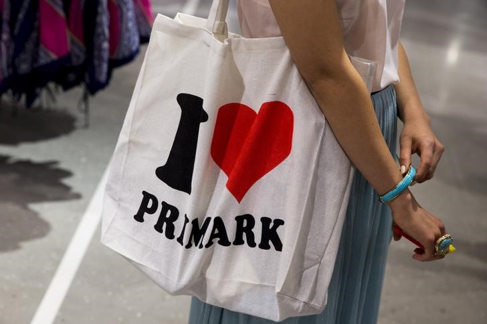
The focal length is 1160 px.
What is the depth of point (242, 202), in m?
1.567
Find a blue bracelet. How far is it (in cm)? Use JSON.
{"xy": [399, 186], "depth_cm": 155.5}
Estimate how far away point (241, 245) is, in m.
1.580
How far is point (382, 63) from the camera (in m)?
1.616
